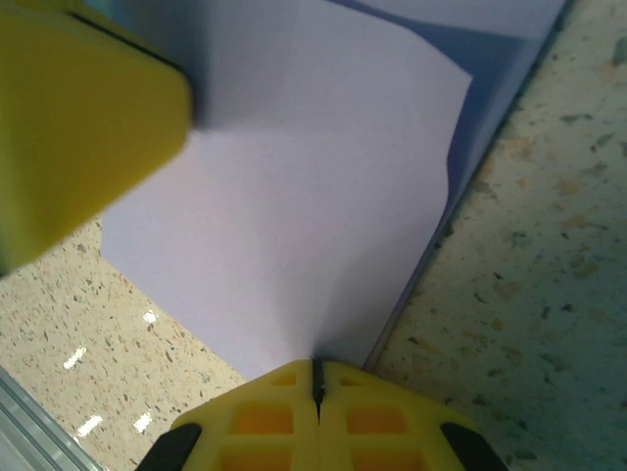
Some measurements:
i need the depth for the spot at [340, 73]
69 mm
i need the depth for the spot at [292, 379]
80 mm
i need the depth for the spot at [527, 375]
68 mm
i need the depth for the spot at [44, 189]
52 mm
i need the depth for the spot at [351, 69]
67 mm
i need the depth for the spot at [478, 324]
70 mm
